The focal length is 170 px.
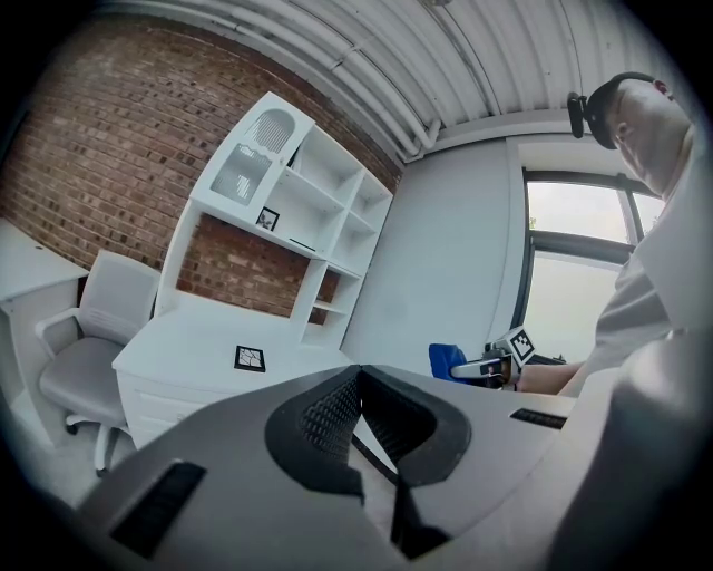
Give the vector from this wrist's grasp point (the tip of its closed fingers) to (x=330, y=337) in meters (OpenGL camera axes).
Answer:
(-0.198, -0.297, -0.991)

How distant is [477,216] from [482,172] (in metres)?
0.44

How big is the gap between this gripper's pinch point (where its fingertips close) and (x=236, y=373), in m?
0.58

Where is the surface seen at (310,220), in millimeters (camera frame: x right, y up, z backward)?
(-311, 422, -1027)

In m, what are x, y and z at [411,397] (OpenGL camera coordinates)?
(0.024, -0.051, -0.066)

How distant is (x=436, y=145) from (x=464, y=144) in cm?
27.5

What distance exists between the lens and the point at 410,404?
0.213 feet

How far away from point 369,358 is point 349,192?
117.0 centimetres

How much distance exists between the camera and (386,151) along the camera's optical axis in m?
1.40

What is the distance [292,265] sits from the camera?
3.552ft

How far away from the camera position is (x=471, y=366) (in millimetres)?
270

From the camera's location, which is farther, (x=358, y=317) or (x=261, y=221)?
(x=358, y=317)

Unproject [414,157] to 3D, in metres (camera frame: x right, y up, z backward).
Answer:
(0.524, 1.186, -1.300)

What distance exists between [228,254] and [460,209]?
154.9 cm

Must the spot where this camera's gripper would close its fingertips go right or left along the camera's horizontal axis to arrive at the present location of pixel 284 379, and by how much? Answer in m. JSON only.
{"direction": "left", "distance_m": 0.273}

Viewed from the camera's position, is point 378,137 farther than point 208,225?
Yes

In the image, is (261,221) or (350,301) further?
(350,301)

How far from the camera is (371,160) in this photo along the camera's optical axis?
1.32 metres

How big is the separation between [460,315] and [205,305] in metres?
1.43

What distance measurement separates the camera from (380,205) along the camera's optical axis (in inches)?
45.66

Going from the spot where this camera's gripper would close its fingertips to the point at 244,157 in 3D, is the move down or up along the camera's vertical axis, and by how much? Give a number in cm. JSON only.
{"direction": "up", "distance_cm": 59.7}

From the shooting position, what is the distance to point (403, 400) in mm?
68

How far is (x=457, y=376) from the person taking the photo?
0.28 metres

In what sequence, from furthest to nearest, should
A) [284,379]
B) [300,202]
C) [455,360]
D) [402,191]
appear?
[402,191] → [300,202] → [284,379] → [455,360]

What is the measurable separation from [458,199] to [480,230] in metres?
0.34

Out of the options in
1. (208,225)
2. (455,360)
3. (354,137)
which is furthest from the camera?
(354,137)

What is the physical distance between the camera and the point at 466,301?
88.5cm
